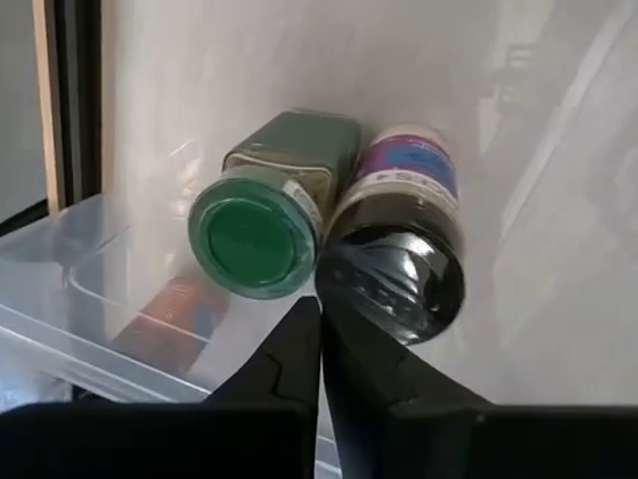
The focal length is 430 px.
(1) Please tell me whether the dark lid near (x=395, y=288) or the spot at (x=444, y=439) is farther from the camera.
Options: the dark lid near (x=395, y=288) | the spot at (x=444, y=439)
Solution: the dark lid near (x=395, y=288)
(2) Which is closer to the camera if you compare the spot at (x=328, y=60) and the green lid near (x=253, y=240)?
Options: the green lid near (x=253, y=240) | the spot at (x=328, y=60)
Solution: the green lid near (x=253, y=240)
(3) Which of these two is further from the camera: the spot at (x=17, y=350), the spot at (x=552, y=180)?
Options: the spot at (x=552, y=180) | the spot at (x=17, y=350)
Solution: the spot at (x=552, y=180)
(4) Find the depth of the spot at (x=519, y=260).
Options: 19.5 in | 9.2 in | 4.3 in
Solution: 9.2 in
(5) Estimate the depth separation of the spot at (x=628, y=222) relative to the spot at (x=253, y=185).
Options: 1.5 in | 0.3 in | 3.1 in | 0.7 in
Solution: 3.1 in
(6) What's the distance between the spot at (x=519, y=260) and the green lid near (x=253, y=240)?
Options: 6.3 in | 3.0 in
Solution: 6.3 in
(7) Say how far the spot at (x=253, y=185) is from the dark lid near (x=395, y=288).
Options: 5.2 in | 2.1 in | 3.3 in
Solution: 2.1 in
